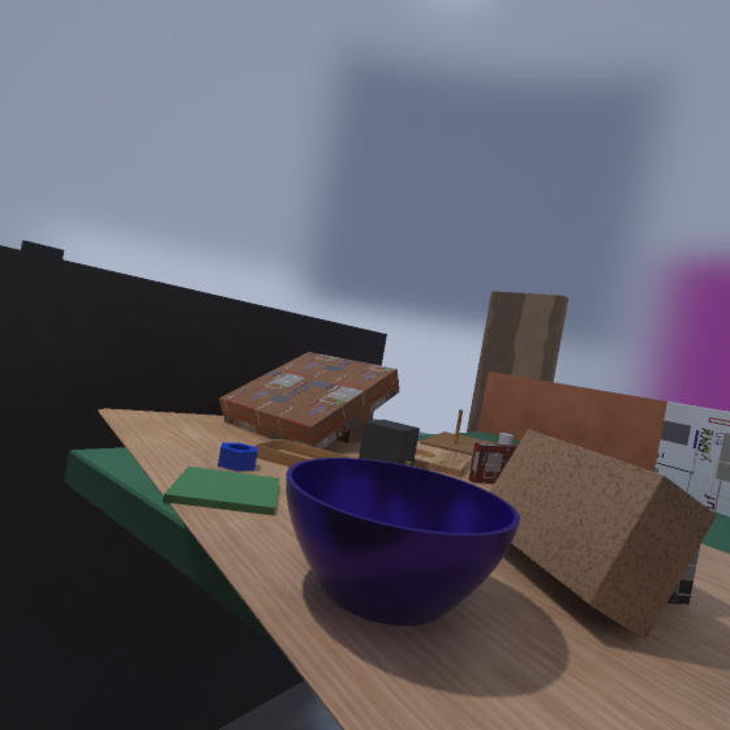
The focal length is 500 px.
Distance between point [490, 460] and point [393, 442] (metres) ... 0.114
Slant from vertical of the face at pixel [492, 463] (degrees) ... 0
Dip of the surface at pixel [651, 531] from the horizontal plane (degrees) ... 90
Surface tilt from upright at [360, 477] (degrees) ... 15
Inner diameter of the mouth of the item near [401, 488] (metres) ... 0.114
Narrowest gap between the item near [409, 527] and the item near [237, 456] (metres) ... 0.153
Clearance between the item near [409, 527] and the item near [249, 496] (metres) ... 0.060
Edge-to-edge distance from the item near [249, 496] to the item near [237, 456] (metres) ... 0.022
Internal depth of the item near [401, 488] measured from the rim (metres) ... 0.051
